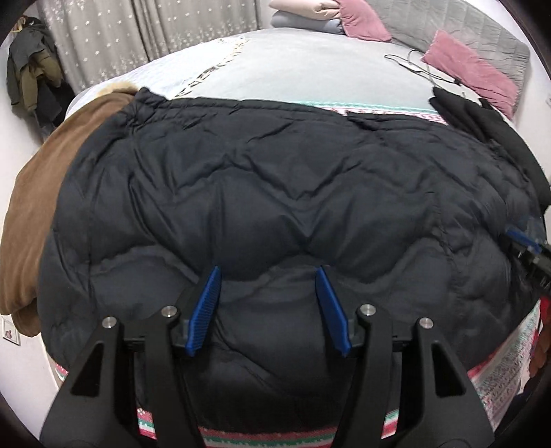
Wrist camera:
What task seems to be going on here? Something puffy and black is apparently being handled or folded on a bed.
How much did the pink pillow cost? I can't tell its price from a photo.
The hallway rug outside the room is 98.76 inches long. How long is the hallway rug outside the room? The hallway rug is 98.76 inches long.
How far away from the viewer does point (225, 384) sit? 8.1 centimeters.
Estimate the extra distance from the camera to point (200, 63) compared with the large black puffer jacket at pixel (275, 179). 44.4 centimeters behind.
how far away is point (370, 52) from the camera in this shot Around 67.5 centimeters.
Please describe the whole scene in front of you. A large, puffy black item is spread over a bed with light bedding, and my dark gripper fingers with blue parts are in front of it. Pink pillows and folded fabric lie towards the back of the bed, near a grey headboard. Something brown is at the left, with a grey curtain and dark hanging clothes behind it.
